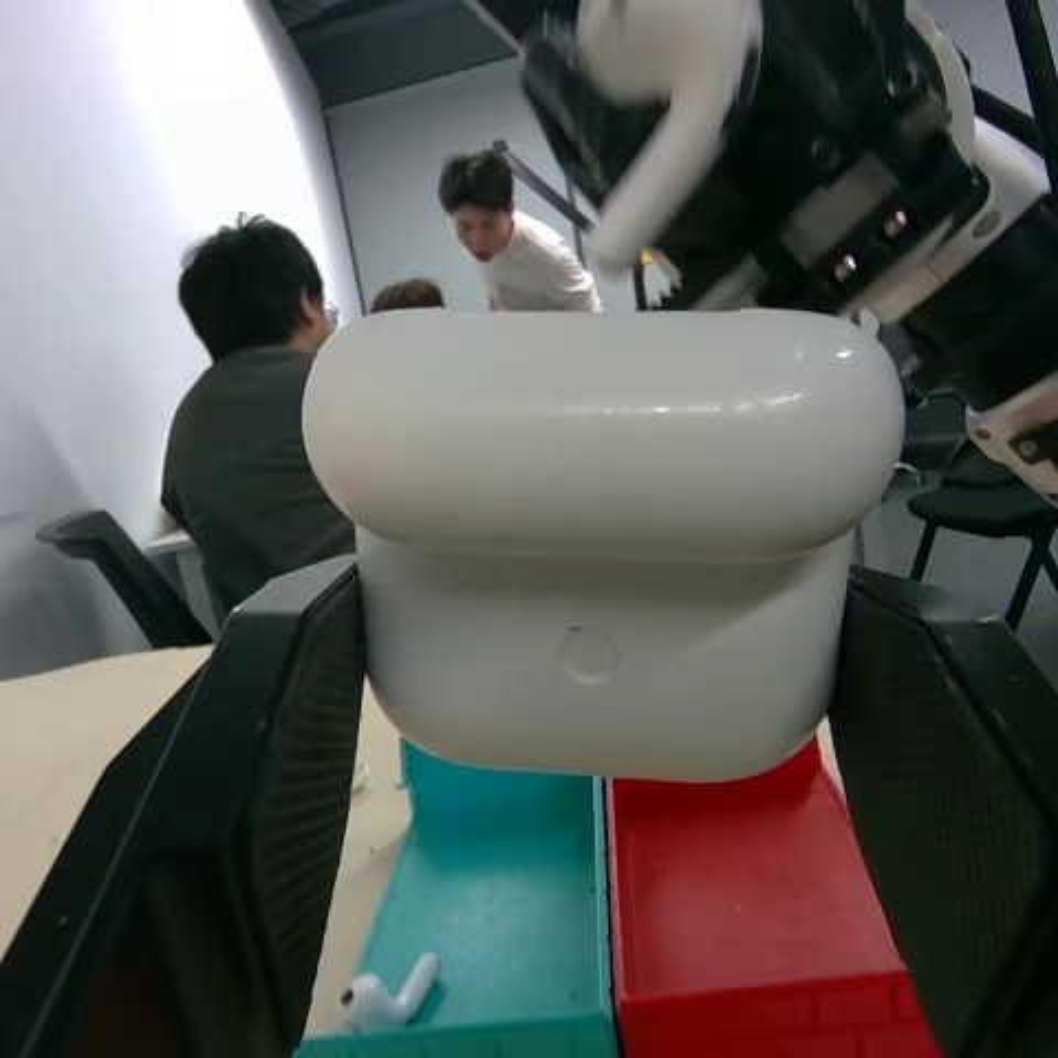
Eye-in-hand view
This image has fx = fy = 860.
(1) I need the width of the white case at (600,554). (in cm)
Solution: 5.1
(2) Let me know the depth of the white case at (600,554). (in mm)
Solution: 80
